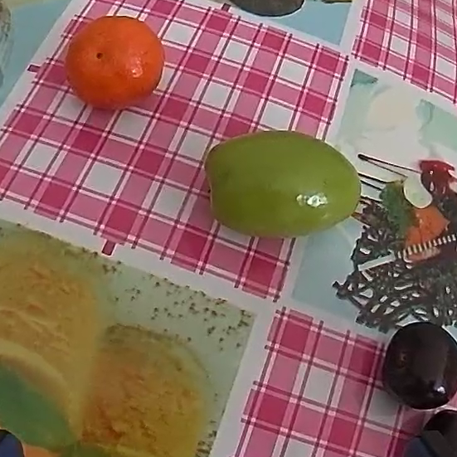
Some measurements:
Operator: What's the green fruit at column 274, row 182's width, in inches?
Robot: Roughly 1.4 inches.
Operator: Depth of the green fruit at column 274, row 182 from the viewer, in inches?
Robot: 6.1 inches from the camera.
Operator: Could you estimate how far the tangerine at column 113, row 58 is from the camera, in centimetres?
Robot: 16.5 centimetres from the camera.
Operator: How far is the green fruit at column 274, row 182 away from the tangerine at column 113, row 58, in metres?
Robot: About 0.074 metres.
